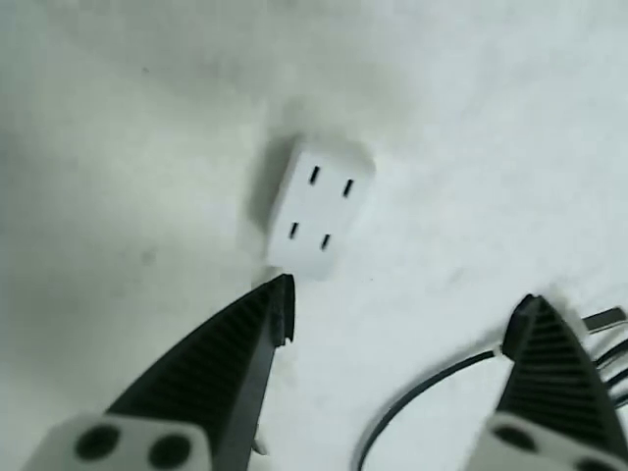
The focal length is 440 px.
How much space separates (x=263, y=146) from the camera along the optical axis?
0.568ft

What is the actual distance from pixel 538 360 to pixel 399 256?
96 millimetres

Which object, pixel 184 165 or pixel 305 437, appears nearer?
pixel 184 165

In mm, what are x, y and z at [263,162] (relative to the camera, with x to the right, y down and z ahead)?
(-18, -27, 176)

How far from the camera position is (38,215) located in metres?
0.191

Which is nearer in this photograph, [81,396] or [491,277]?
[491,277]

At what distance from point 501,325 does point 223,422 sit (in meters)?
0.159

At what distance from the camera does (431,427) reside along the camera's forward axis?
0.235 metres

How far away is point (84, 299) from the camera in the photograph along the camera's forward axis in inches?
8.24

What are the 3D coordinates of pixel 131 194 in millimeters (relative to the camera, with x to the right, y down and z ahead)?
(-73, -15, 185)

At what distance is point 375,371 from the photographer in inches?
8.62

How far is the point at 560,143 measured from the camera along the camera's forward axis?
0.165 meters

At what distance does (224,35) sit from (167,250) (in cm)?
9.2

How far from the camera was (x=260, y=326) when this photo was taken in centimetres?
11.2

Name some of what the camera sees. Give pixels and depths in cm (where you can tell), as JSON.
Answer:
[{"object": "white double socket", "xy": [320, 206], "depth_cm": 17.6}, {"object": "black wire", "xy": [419, 389]}]

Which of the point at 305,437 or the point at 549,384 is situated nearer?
the point at 549,384

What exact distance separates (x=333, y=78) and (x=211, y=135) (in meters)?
0.051

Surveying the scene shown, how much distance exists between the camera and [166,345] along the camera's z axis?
0.720 ft
